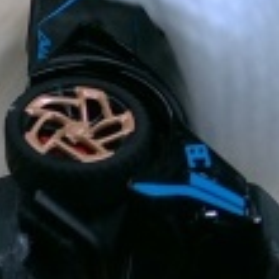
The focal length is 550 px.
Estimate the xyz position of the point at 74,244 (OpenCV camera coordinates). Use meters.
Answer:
(-0.010, 0.016, 0.080)

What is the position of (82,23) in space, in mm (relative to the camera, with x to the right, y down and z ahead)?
(-11, -20, 100)

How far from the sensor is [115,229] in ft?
0.267

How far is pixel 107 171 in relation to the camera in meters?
0.080

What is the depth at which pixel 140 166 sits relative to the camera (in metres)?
0.083

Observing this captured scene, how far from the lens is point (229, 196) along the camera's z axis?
83mm

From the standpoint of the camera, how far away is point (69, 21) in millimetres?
100

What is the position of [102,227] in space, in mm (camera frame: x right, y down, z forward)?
(-6, 13, 81)

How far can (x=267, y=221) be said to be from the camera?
81 millimetres

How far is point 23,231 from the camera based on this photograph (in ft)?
0.260

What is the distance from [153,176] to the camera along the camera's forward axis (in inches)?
3.27

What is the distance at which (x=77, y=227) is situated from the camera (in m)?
0.080
